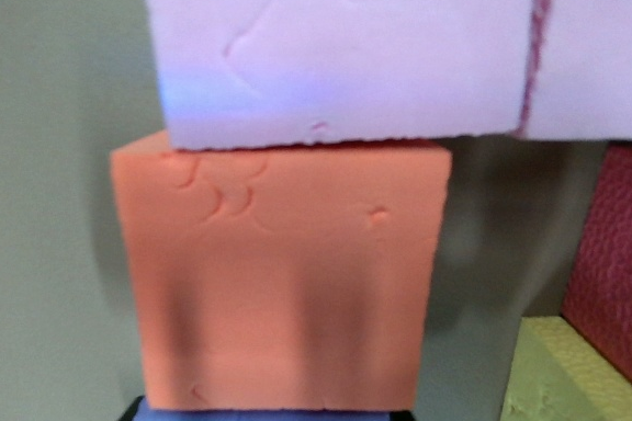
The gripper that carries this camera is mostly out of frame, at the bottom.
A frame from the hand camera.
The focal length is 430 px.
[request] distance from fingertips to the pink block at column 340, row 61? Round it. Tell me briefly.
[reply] I'd put it at 13cm.
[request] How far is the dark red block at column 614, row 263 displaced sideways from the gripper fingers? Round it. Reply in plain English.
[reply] Roughly 10cm right for the dark red block at column 614, row 263.
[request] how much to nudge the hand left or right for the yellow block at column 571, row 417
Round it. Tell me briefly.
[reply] Estimate: 9cm right.
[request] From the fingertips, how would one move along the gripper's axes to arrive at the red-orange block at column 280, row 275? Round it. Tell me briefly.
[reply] Head 1cm right, 6cm up and 7cm back.
